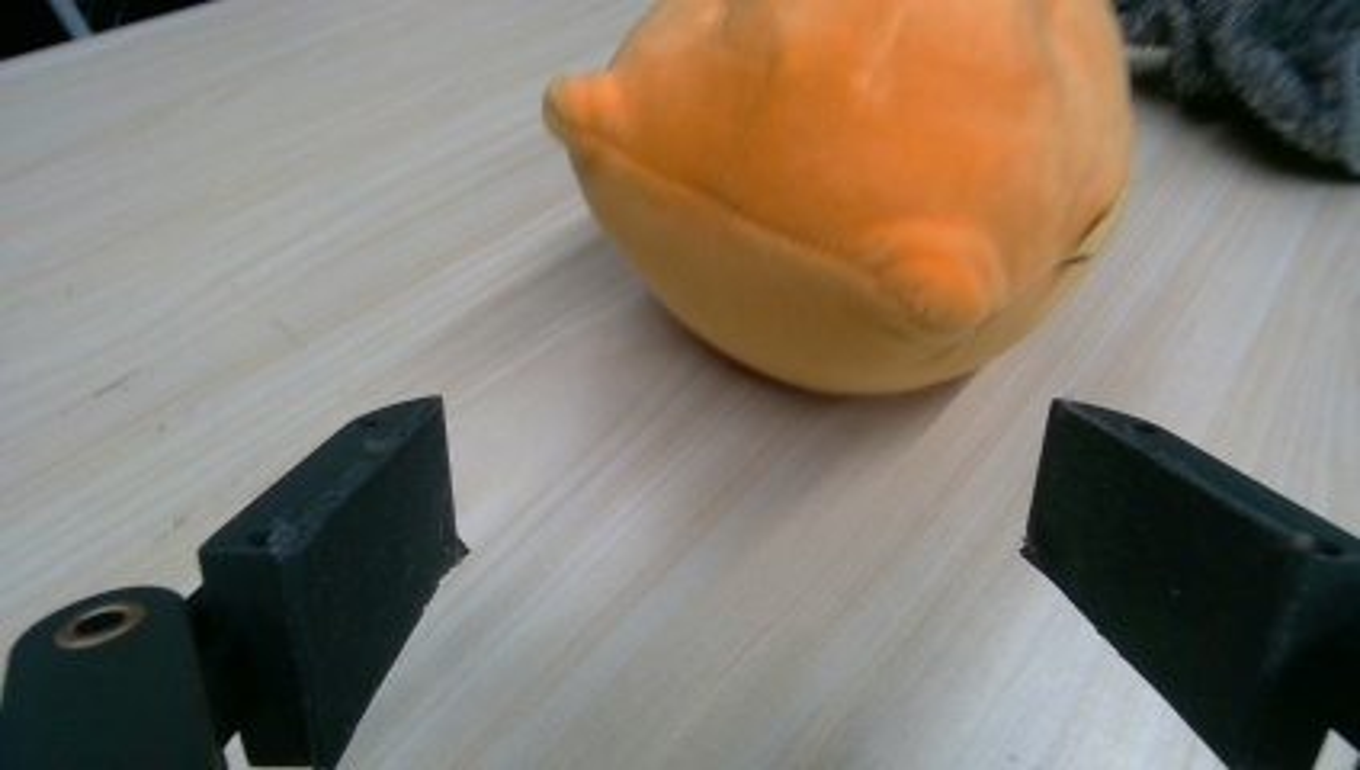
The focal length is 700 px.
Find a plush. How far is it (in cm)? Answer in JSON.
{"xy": [851, 155], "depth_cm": 12.8}
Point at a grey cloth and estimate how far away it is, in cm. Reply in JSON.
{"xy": [1258, 52], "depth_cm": 26.1}
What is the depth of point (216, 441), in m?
0.187
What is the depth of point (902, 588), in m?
0.159
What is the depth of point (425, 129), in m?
0.293
